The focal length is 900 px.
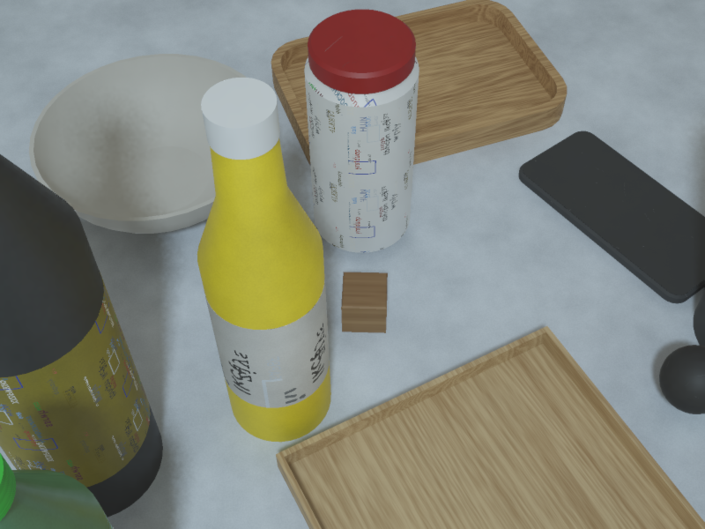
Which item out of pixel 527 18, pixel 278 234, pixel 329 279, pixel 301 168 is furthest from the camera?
pixel 527 18

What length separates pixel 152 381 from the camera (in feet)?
1.786

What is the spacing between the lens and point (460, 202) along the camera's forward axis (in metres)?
0.632

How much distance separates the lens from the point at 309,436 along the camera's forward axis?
1.707ft

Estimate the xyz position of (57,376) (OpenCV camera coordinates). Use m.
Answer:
(-0.126, 0.048, 0.384)

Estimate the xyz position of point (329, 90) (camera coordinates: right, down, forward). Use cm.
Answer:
(-1.3, -9.7, 50.0)

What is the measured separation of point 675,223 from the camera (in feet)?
1.993

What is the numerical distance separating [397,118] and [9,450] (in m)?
0.270

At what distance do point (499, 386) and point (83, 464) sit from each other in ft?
0.790

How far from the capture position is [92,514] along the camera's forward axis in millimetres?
332

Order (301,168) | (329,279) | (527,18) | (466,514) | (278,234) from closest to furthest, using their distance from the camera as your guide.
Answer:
(278,234) < (466,514) < (329,279) < (301,168) < (527,18)

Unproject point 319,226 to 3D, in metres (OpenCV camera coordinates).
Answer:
(-0.022, -0.026, 0.601)

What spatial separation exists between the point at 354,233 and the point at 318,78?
11.9cm

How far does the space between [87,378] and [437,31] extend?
46.4 centimetres

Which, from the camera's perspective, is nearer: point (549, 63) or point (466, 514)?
point (466, 514)

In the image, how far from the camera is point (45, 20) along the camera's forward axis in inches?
30.16

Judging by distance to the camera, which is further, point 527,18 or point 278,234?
point 527,18

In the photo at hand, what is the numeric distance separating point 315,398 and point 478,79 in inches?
12.85

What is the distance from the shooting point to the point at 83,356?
390 millimetres

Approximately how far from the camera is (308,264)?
16.33 inches

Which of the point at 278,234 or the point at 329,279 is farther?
the point at 329,279

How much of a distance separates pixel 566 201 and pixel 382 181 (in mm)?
149

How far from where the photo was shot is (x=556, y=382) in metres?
0.538
